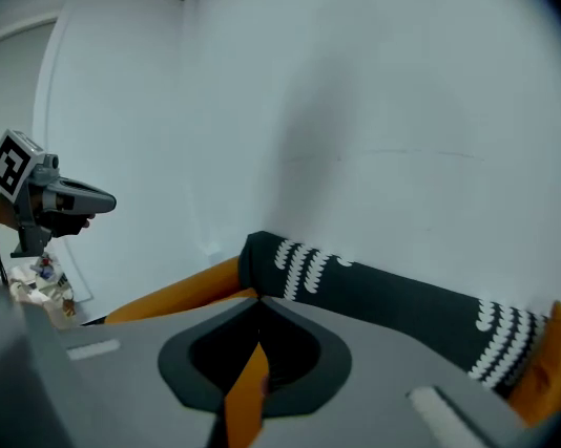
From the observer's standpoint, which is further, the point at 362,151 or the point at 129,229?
the point at 129,229

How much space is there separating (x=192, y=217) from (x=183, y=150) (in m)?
0.464

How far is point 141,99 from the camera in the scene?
0.590 metres

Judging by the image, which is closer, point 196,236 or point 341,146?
point 341,146

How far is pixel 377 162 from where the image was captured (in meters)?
0.327

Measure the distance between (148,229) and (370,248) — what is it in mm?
1130

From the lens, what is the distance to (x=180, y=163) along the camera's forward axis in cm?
87.1

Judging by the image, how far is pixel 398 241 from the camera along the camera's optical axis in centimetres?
33.9

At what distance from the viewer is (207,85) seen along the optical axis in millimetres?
649

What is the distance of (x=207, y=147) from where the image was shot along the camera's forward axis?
0.803 meters

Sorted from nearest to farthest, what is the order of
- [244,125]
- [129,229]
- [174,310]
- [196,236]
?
[174,310], [244,125], [129,229], [196,236]

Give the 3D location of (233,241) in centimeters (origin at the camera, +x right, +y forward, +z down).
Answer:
(-25.9, 85.6, 10.1)

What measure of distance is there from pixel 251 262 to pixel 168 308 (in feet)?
1.132

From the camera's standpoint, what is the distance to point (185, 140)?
86.3 centimetres

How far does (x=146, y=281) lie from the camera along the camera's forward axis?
0.825m

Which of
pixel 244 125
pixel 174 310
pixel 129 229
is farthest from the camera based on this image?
pixel 129 229

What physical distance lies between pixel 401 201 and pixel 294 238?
342mm

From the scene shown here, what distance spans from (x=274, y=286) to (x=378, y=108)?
1.956 feet

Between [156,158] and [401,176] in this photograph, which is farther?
[156,158]

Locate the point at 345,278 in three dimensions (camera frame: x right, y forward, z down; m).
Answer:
(0.173, 0.402, 0.144)

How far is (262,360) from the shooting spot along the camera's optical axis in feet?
1.031

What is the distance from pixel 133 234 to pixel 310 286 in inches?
40.49

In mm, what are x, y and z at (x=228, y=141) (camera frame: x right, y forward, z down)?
(-234, 660, -387)
